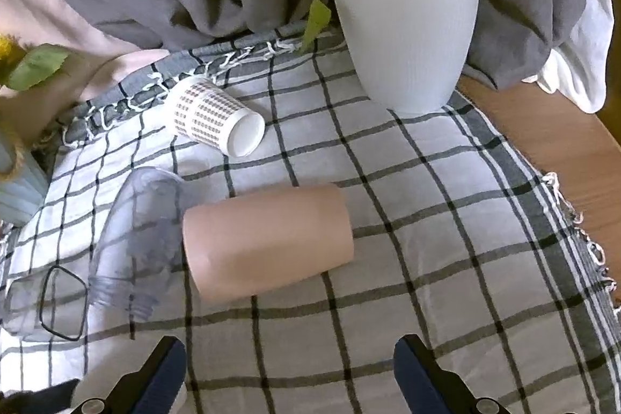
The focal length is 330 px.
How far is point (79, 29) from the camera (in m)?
0.33
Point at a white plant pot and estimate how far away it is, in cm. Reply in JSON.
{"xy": [408, 32], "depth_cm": 21.1}
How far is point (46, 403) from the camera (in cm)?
15.6
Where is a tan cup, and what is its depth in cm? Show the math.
Position in the image: (274, 238)
Edges: (187, 260), (349, 221)
Size in the image = √((349 − 187)² + (260 − 221)²) = 167 px
Real size ≈ 10.4 cm
Depth = focal length × real size ÷ size in the image = 330 × 10.4 ÷ 167 = 20.6 cm
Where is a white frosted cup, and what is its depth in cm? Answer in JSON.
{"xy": [202, 112], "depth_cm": 28.5}
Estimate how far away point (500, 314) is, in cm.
20.0
